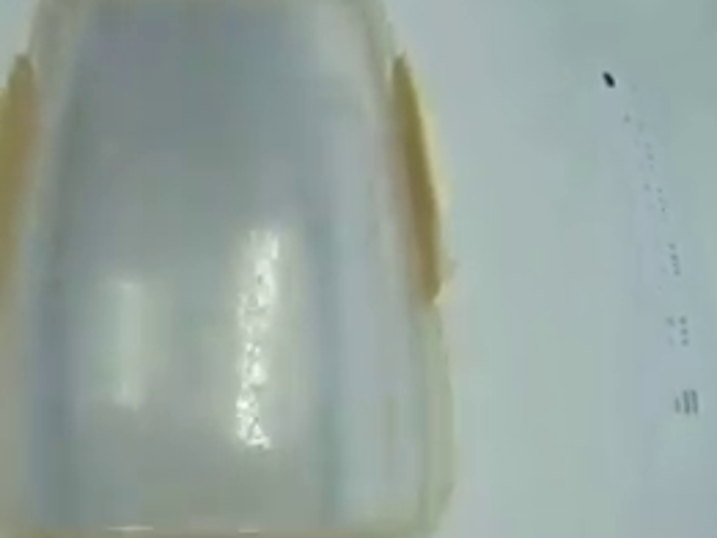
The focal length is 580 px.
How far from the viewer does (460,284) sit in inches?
10.06

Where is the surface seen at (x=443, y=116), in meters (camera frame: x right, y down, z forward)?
(0.044, -0.074, 0.280)

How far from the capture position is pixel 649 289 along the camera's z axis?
1.009ft

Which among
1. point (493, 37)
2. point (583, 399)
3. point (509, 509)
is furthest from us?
point (493, 37)

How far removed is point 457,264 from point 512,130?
89 millimetres

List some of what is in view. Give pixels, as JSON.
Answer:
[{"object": "container", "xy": [210, 264]}]

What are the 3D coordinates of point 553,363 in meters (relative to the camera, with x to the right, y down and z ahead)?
(0.095, 0.042, 0.265)

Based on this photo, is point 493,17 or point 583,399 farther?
point 493,17

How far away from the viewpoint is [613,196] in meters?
0.32

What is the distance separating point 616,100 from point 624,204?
0.08 meters

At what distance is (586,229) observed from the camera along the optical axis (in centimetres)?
29.8

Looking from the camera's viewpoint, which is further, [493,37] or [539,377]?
[493,37]

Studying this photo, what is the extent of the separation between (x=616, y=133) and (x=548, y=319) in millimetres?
145

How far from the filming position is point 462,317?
252 millimetres

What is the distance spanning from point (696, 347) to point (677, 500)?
0.299 feet

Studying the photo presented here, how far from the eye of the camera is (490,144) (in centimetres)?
28.7

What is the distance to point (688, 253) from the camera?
0.33 m

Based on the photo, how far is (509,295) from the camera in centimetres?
26.5
